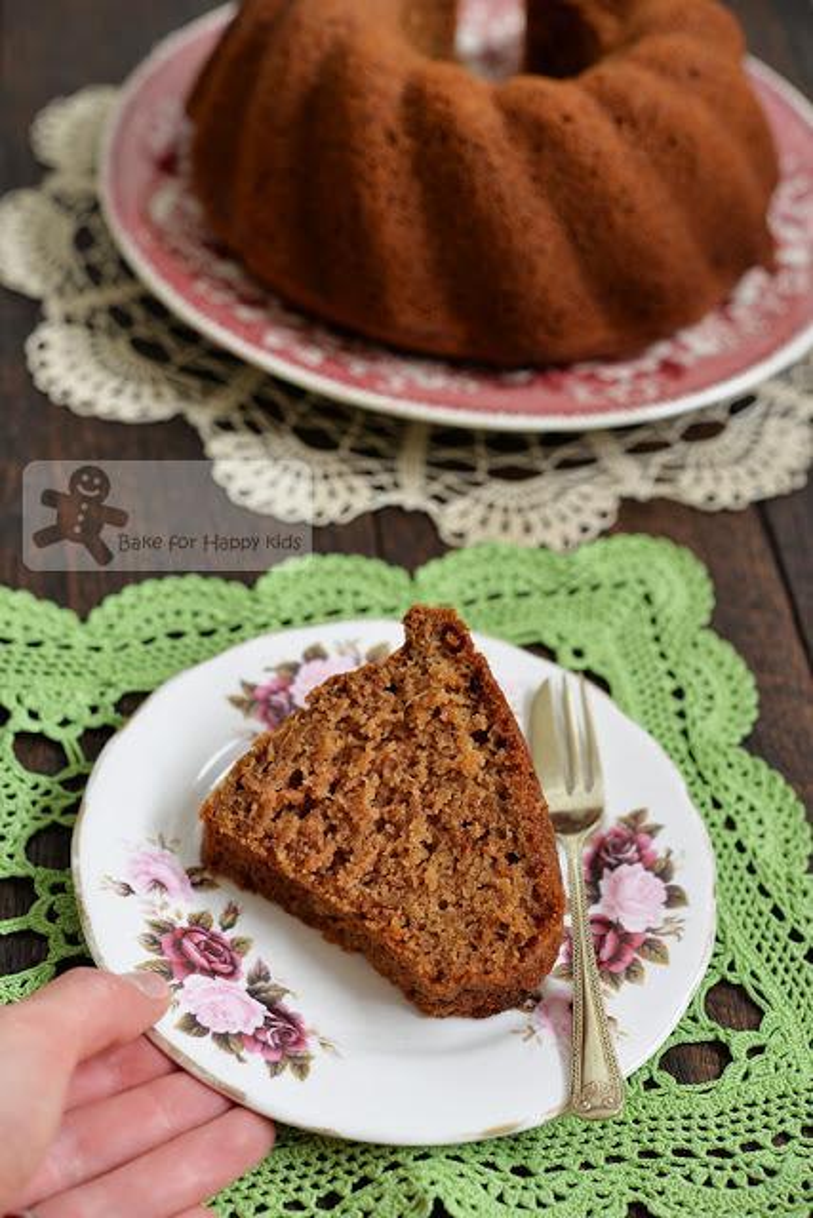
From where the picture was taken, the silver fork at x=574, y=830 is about 636 millimeters away.
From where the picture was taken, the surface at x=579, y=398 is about 774 millimeters away.
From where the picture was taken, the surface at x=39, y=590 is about 714 millimeters away.
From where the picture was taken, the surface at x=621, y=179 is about 755 millimeters away.
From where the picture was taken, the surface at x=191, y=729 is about 650 millimeters away.
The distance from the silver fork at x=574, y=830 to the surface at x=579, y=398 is 188 millimeters.
